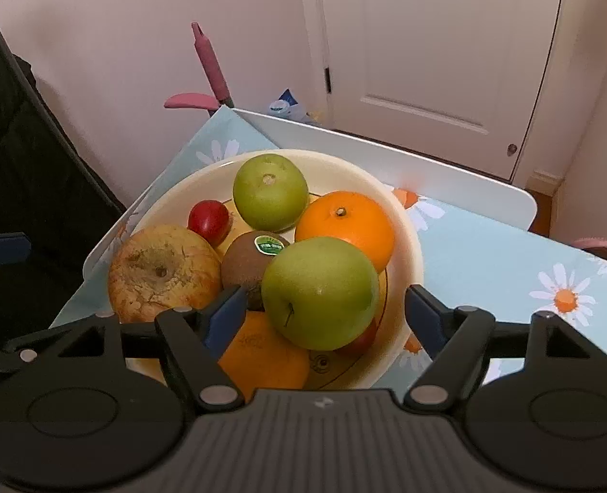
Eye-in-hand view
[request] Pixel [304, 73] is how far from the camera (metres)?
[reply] 1.236
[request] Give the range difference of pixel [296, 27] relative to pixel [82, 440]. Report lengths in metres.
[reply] 1.022
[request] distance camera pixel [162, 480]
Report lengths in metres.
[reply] 0.039
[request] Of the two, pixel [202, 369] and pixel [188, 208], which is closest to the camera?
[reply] pixel [202, 369]
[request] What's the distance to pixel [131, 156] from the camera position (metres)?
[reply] 0.748
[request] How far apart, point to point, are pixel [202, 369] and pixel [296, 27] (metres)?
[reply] 1.262
